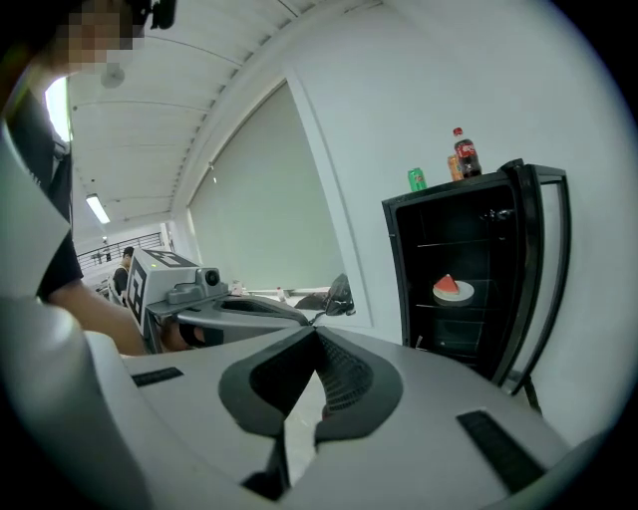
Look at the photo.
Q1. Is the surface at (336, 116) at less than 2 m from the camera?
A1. Yes

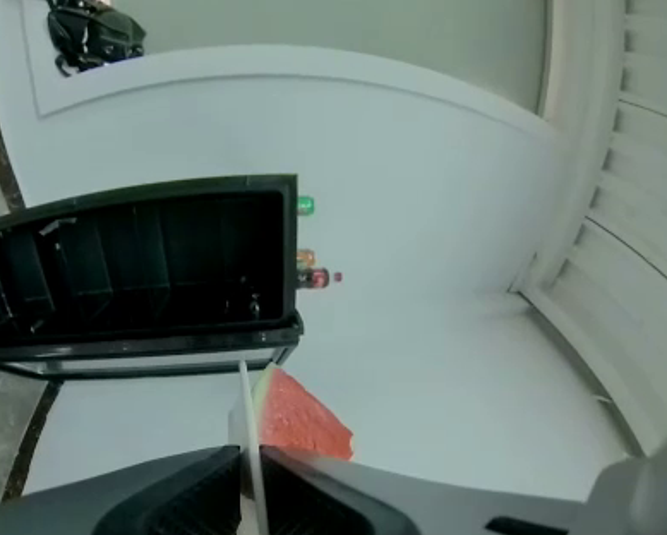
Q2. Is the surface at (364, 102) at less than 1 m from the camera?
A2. Yes

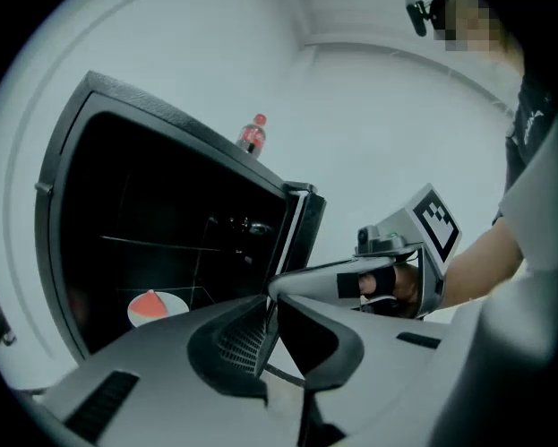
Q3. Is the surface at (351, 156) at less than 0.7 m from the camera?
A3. Yes

